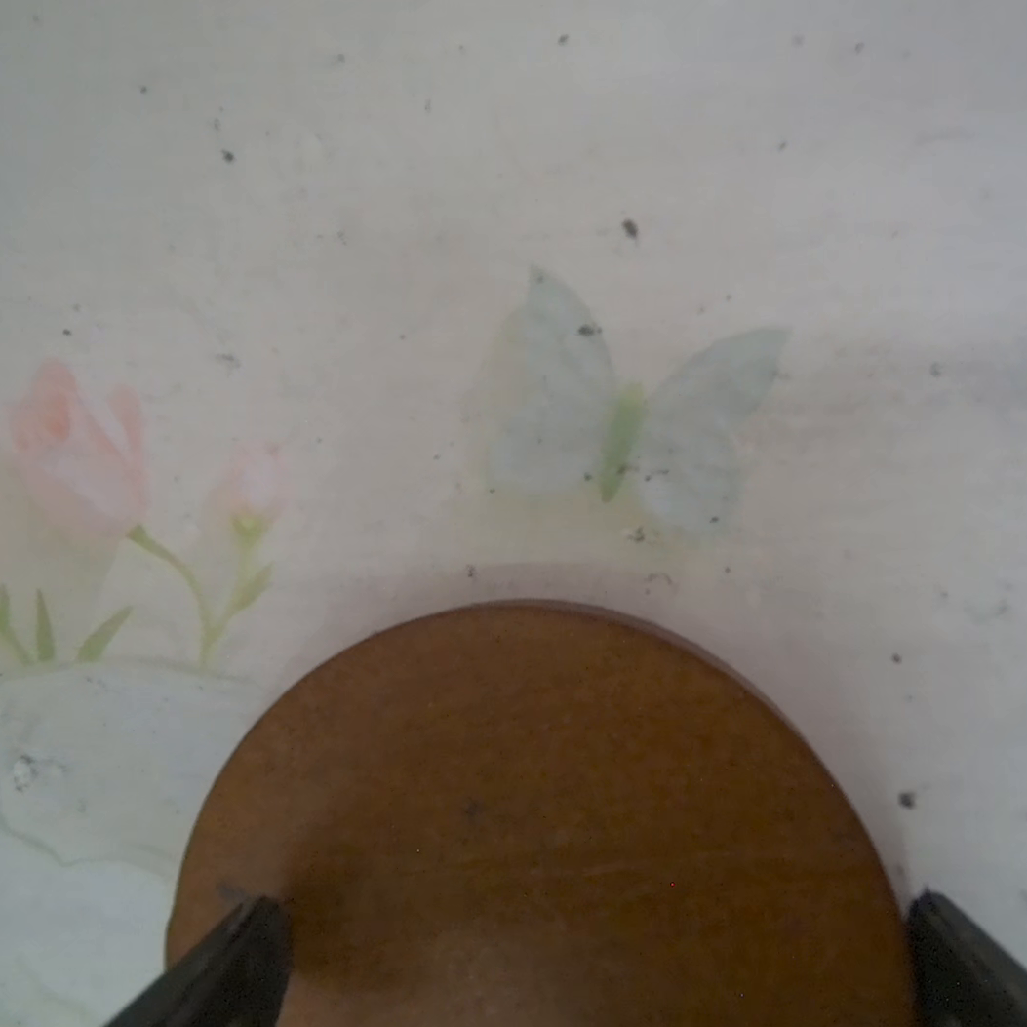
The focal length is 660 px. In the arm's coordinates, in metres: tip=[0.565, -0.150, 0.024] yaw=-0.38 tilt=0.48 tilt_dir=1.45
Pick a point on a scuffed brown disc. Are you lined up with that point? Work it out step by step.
Scuffed brown disc: pixel (565, 859)
Going straight down, the gripper lands at: (591, 944)
Gap right in the image ≈ -0.003 m
Gap up in the image ≈ 0.013 m
Image right, in the arm's axes = (cos(yaw), sin(yaw)) = (cos(-0.38), sin(-0.38)) = (0.929, -0.371)
Image up, in the arm's axes = (-sin(yaw), cos(yaw)) = (0.371, 0.929)
Move = gap right × image right + gap up × image up = -0.003 × (0.929, -0.371) + 0.013 × (0.371, 0.929) = (0.002, 0.013) m
New position = tip + move = (0.565, -0.150) + (0.002, 0.013) = (0.567, -0.137) m
Distance to move = √(0.002² + 0.013²) = 0.013 m
Lined up (within 0.02 m)? 0.013 < 0.02, so yes
